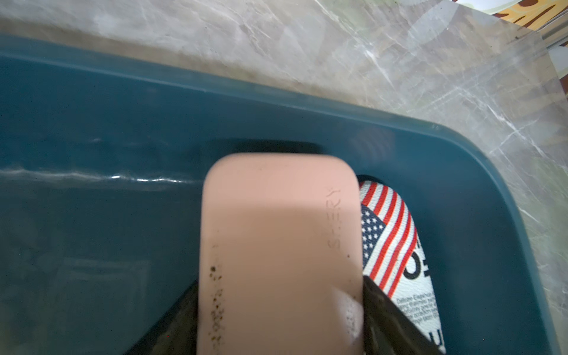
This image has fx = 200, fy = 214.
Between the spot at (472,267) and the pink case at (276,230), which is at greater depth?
the spot at (472,267)
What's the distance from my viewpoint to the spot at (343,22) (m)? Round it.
0.21m
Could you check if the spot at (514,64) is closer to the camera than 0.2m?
nope
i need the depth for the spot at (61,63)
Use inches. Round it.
2in
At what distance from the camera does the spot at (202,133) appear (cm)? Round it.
9cm
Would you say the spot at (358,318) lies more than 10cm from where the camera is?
nope
